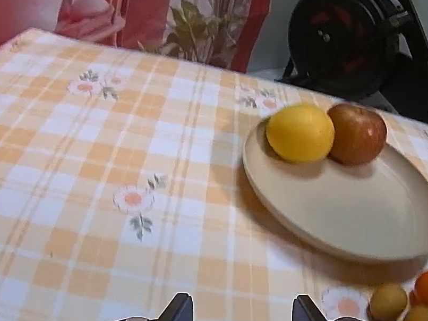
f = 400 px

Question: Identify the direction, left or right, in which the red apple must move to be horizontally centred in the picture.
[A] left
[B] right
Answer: [A]

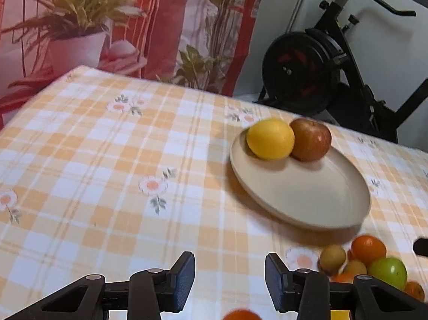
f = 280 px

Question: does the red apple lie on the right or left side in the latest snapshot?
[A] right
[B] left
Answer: [A]

